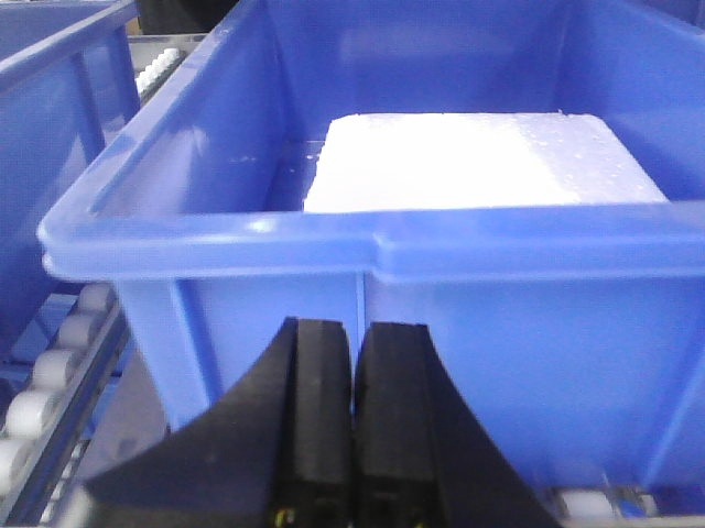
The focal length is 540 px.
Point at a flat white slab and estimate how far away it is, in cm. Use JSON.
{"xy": [485, 164], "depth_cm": 41.2}
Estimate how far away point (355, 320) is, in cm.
20.1
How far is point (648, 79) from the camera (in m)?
0.419
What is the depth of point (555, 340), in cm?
21.3
